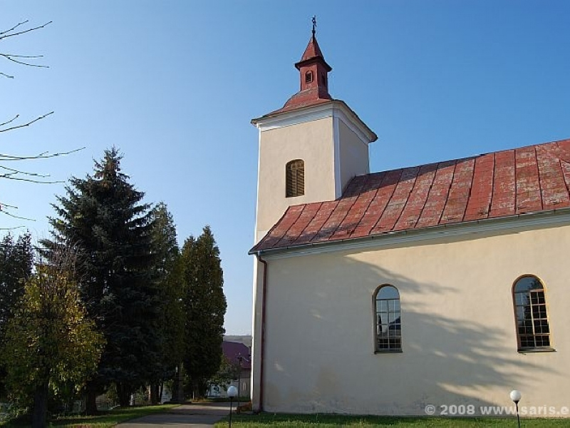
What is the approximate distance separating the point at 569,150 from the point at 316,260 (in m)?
7.83

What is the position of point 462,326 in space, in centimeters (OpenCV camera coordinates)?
(438, 277, 1288)

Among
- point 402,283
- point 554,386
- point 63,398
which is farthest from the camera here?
point 63,398

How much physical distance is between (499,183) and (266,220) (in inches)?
310

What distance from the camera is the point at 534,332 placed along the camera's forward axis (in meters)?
12.2

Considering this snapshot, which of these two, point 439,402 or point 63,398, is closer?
point 439,402

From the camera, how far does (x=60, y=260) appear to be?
16547mm

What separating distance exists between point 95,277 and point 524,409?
1412 centimetres

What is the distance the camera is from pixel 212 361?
27.5 m

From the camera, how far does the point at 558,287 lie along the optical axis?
12031mm

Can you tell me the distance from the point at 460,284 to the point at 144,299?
36.5 ft

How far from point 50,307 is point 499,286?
12.0m

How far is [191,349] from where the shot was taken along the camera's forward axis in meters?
27.2

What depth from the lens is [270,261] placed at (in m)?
16.2

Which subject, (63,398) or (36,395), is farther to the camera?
(63,398)

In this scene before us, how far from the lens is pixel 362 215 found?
52.0 feet

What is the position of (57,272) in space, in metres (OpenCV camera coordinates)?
(-6.66, 1.70, 15.23)

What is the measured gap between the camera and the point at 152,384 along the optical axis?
2003 centimetres

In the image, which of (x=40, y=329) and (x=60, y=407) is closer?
(x=40, y=329)

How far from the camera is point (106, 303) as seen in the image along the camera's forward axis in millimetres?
17922

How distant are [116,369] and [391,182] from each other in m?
11.0

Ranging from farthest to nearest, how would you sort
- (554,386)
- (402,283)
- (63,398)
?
(63,398)
(402,283)
(554,386)

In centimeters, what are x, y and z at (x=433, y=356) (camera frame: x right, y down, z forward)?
(371, 355, 1302)
